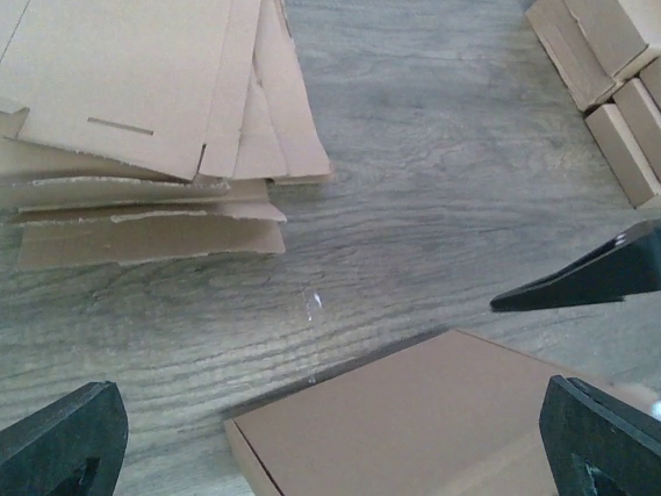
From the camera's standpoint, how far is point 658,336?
476mm

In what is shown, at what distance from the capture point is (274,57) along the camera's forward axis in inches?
17.72

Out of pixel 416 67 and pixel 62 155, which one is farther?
pixel 416 67

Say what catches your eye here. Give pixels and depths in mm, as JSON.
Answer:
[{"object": "box", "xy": [419, 433], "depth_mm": 251}]

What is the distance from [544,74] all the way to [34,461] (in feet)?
2.27

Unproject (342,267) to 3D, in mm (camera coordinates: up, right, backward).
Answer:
(-17, 10, -388)

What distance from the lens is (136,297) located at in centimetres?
32.3

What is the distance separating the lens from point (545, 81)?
603 millimetres

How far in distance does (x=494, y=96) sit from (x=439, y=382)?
39.4 cm

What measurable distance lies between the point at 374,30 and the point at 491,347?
0.39 meters

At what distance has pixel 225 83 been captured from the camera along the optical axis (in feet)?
1.35

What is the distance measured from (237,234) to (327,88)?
0.696 feet

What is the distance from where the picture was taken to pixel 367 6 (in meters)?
0.55

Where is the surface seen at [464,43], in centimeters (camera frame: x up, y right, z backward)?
(26.5, 17.3, -58.1)

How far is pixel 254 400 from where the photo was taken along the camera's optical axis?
1.055ft

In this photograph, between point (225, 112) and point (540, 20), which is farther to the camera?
point (540, 20)

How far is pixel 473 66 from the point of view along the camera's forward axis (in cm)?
56.6

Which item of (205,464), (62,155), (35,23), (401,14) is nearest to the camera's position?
(205,464)
